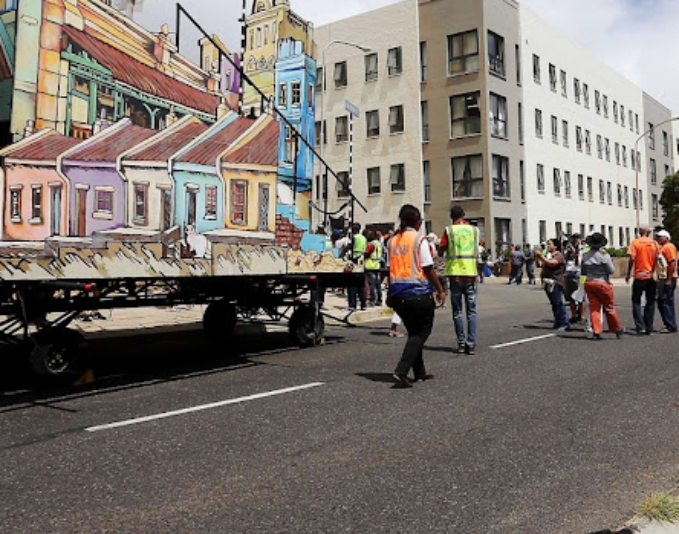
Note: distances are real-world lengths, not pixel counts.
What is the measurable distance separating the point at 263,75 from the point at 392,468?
233 inches

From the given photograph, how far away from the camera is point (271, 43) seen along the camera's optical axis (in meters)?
9.50

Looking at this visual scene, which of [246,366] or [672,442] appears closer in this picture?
[672,442]

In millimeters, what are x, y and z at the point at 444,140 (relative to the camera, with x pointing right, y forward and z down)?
(5734, 39746, -6941)

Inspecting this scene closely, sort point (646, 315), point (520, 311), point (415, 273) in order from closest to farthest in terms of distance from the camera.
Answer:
point (415, 273) → point (646, 315) → point (520, 311)

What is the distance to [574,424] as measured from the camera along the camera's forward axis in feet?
18.7

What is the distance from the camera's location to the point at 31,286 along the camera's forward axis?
6946 millimetres

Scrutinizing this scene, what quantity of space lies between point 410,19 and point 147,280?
118ft

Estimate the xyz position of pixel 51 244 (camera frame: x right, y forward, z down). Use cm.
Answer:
(-251, 674, -21)

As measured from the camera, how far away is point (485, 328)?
1340 cm

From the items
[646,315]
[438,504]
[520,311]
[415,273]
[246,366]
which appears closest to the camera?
[438,504]

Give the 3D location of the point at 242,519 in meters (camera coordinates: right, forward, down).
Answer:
(-0.48, 3.87, 1.26)

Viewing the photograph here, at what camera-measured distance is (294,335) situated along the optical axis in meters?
10.9

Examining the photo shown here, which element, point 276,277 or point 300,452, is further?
point 276,277

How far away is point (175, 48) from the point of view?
789cm

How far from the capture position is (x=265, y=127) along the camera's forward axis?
889 cm

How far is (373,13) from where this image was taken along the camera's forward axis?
138 feet

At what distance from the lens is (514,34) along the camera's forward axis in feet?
134

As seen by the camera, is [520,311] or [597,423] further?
[520,311]

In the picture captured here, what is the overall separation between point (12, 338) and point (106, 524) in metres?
4.65

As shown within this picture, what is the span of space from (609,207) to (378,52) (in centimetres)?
2111

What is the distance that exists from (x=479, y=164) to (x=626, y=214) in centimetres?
2105

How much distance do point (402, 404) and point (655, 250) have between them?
7181 mm
